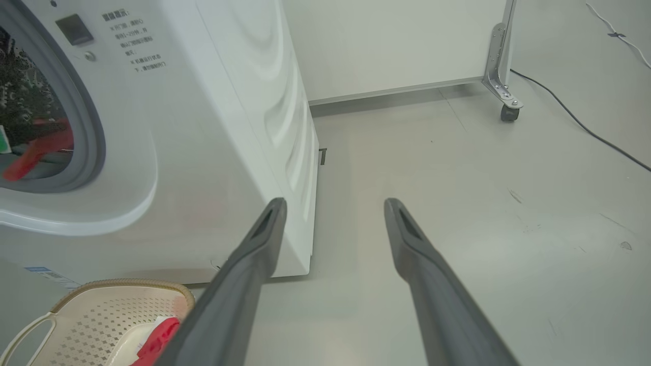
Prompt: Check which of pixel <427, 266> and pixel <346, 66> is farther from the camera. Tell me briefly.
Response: Farther: pixel <346, 66>

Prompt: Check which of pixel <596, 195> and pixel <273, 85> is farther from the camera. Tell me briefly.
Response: Farther: pixel <596, 195>

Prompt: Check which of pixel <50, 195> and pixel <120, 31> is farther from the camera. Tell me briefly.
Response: Farther: pixel <50, 195>

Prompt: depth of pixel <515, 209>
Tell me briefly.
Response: Roughly 20.1 inches.

